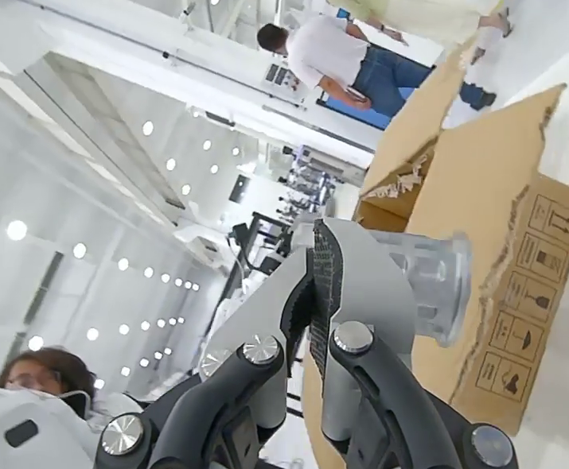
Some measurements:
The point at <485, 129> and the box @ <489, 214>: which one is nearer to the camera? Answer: the box @ <489, 214>
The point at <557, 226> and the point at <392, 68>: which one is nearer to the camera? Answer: the point at <557, 226>
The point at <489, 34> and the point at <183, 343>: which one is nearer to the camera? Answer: the point at <489, 34>
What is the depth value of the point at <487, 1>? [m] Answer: around 2.97 m
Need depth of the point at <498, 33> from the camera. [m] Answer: around 2.63 m
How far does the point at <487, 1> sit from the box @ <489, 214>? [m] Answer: around 3.67 m
